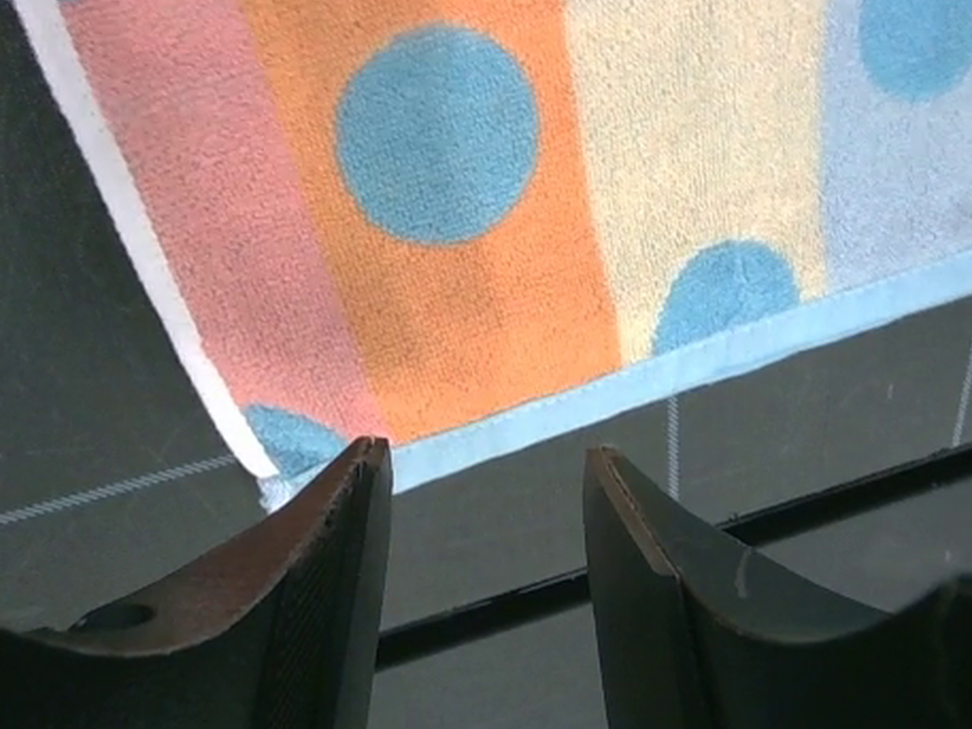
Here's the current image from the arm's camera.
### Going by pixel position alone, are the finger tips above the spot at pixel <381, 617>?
yes

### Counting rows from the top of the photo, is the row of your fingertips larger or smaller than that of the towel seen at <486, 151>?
larger

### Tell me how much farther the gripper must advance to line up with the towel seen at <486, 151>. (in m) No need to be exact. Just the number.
0.07

